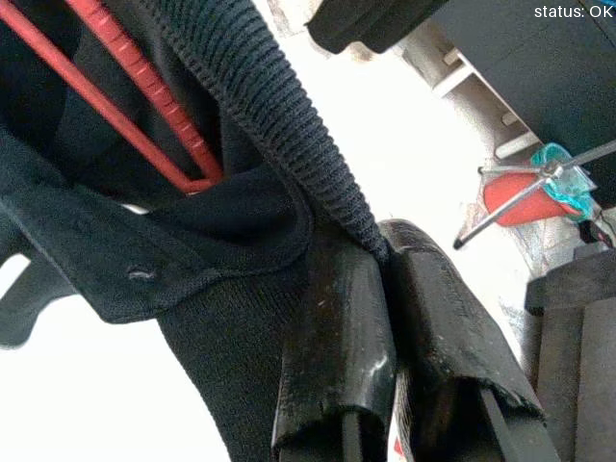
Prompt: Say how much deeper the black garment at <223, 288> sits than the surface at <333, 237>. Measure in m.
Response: 0.033 m.

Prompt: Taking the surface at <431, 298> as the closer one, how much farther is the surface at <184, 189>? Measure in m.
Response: 0.080 m.

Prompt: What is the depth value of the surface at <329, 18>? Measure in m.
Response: 1.026 m.

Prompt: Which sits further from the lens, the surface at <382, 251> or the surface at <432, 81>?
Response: The surface at <432, 81>.

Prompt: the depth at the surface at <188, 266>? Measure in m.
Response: 0.114 m.

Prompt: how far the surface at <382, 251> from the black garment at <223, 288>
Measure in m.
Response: 0.052 m.

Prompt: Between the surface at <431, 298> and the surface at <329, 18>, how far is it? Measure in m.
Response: 1.116 m.

